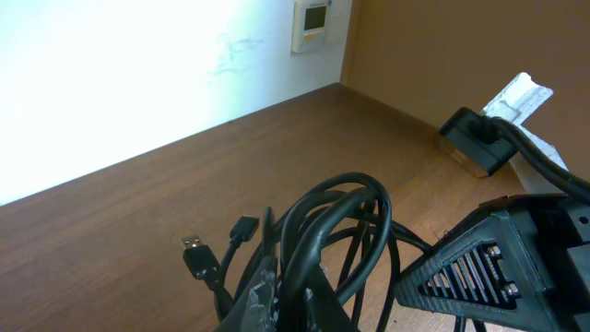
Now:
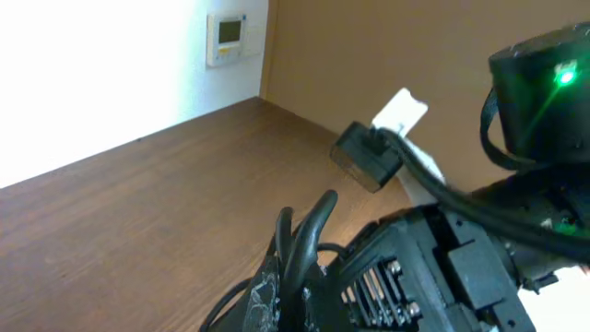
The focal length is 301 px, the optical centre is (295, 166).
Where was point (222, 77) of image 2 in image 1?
[305, 63]
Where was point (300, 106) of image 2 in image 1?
[382, 92]
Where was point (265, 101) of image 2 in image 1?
[346, 88]
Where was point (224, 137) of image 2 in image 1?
[306, 122]
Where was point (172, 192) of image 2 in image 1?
[259, 171]
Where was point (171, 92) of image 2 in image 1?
[259, 79]
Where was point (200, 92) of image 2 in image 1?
[284, 78]
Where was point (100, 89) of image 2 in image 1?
[200, 76]
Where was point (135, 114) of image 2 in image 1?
[227, 99]
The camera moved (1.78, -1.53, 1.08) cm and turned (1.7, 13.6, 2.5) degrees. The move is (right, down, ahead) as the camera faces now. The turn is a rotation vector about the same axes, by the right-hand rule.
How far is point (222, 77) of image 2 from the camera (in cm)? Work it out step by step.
Same point in image 1: (305, 63)
Lens distortion: small
Without the rotation = (305, 63) rotated by (-1.7, -13.6, -2.5) degrees = (229, 72)
Shift in x = 229 − 222 = 7 px, too small to triangulate
Depth ≈ 83.9 cm
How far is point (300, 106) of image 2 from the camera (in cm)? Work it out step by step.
Same point in image 1: (382, 92)
Lens distortion: small
Without the rotation = (382, 92) rotated by (-1.7, -13.6, -2.5) degrees = (305, 102)
Shift in x = 305 − 300 = 5 px, too small to triangulate
Depth ≈ 95.7 cm
